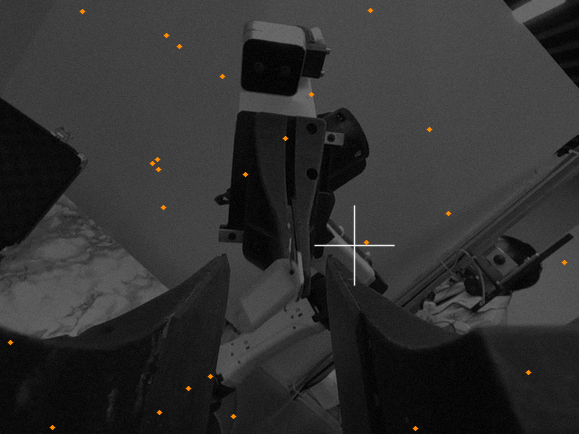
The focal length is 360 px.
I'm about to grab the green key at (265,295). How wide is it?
0.020 m
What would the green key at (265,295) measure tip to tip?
0.046 m
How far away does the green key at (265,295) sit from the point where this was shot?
0.180 m
